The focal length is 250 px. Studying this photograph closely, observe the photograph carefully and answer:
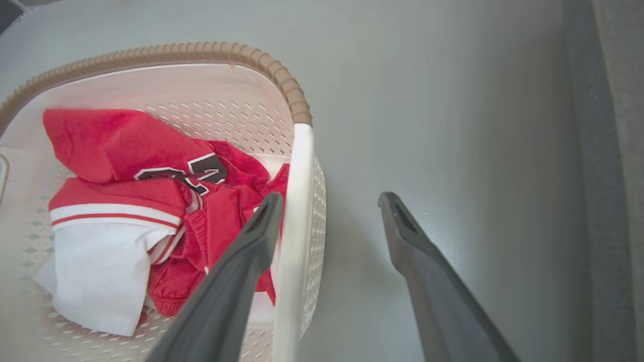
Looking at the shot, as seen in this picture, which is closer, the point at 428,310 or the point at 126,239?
the point at 428,310

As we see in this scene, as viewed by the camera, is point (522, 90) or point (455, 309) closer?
point (455, 309)

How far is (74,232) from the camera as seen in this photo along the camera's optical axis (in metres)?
0.19

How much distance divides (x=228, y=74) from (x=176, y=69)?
0.119 ft

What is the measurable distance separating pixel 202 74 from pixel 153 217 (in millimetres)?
121

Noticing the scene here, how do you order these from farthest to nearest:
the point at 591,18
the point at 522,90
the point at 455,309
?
the point at 522,90 → the point at 591,18 → the point at 455,309

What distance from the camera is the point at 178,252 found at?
21.2 centimetres

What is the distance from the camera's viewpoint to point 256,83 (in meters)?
0.17

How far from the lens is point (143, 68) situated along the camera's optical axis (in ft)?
0.54

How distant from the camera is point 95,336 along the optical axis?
0.637 feet

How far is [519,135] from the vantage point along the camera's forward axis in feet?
0.66

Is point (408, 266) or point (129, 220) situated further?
point (129, 220)

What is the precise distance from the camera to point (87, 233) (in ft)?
0.64

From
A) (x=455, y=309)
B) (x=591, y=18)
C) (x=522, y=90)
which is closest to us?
(x=455, y=309)

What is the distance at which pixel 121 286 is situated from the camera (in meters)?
0.20

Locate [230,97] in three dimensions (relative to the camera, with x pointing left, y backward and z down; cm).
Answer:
(7.3, -19.4, -6.5)

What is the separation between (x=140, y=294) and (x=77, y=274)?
0.175 ft

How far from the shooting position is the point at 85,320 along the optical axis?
0.20 meters

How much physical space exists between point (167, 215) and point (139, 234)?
0.089ft

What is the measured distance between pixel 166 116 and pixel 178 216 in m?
0.09

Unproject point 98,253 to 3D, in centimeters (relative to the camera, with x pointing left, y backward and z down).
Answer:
(18.4, -19.5, 6.0)

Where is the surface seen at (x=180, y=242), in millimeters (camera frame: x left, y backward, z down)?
(125, -215, 55)

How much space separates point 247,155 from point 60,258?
6.95 inches
